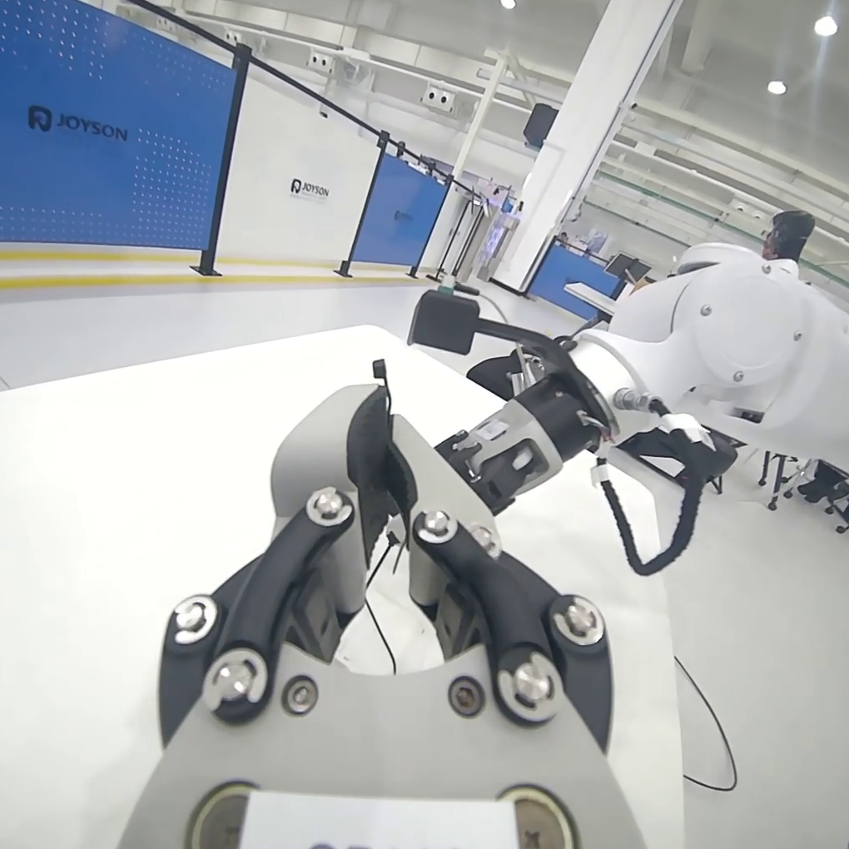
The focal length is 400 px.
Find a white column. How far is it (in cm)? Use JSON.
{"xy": [642, 8], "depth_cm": 355.6}
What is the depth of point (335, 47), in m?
4.48
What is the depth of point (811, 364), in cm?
20.2
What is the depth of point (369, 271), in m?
3.96
